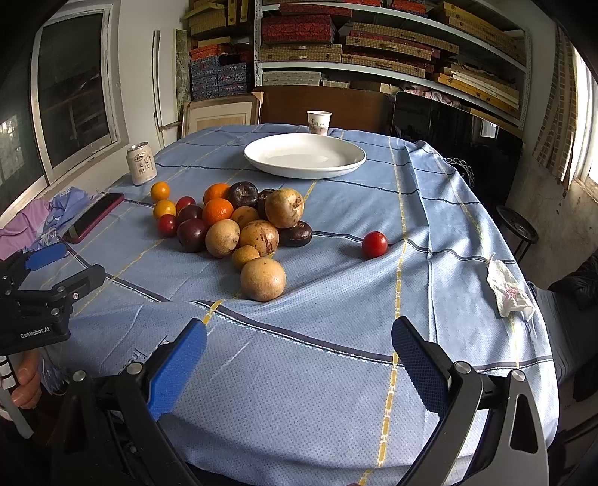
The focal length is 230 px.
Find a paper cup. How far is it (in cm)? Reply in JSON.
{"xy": [318, 120], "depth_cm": 59.8}
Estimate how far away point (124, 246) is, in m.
0.263
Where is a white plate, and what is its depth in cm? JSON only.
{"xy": [298, 156], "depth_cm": 49.8}
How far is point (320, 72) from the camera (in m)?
1.159
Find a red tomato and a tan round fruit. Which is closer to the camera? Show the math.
Red tomato: at (374, 245), depth ≈ 25.2 cm
Tan round fruit: at (262, 276), depth ≈ 19.7 cm
Comparison: 19.7 < 25.2
Closer to the camera: tan round fruit
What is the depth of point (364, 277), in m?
0.235
